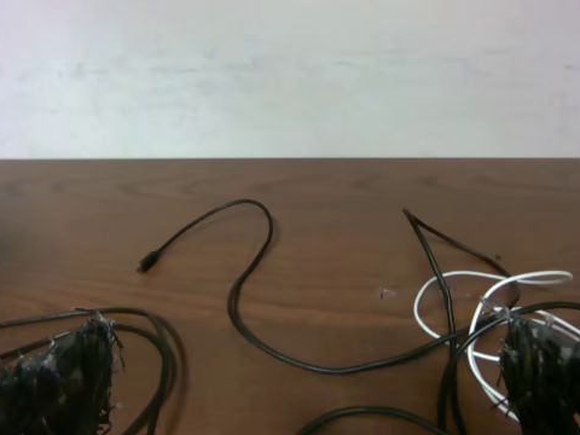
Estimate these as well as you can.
1. Looking from the camera, how much further away is the pale wall near (302,73) than the surface at (429,267)?
17.0 cm
2. is the surface at (509,83) more distant from the lens than the surface at (103,152)
no
3. the depth at the surface at (109,22)?
54.5 cm
4. What's the range from the camera to the surface at (69,67)?
58.5 cm
5. Please report the distance between the lens and the surface at (359,33).
50.9 cm
6. Estimate the distance that separates the surface at (429,267) and the pale wall near (302,73).
32.3 cm
7. Checking: how far is the surface at (579,296) from my camera right now?
32.7 cm
8. How distant is the surface at (359,33) from the surface at (109,22)?
34.6 cm
